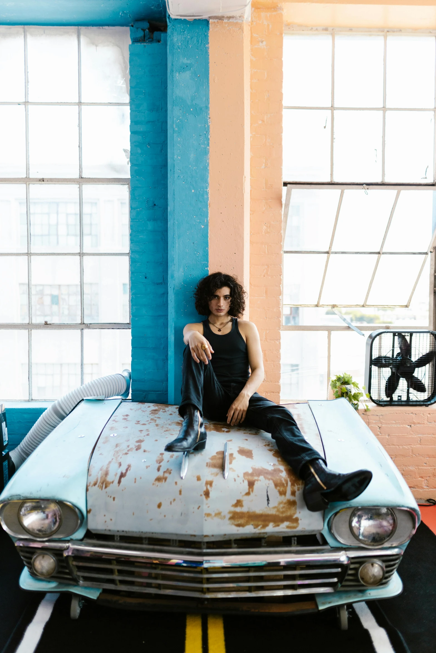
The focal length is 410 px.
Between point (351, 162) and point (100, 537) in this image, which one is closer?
point (100, 537)

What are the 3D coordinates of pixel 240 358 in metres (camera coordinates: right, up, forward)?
(0.14, -0.19, 2.47)

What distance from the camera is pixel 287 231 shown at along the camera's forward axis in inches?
134

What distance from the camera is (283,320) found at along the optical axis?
3.57 meters

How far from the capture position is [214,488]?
1.61 m

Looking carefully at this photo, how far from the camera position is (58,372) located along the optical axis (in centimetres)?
344

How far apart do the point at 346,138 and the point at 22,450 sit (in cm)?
348

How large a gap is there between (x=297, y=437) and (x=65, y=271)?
248 centimetres

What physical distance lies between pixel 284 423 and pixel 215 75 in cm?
221

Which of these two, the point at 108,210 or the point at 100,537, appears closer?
the point at 100,537

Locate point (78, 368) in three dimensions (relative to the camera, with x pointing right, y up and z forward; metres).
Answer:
(-1.19, -0.36, 3.46)

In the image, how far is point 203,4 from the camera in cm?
243

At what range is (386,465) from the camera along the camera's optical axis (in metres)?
1.81

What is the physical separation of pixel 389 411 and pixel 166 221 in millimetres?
2213

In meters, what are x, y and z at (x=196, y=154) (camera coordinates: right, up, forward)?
(-0.14, 1.12, 2.63)

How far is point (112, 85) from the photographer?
10.8ft

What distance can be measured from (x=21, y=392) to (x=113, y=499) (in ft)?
7.31

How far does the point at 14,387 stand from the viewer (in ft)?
11.3

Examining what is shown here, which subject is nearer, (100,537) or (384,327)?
(100,537)

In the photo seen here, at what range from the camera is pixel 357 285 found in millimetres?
3531

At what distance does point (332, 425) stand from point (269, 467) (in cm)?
58
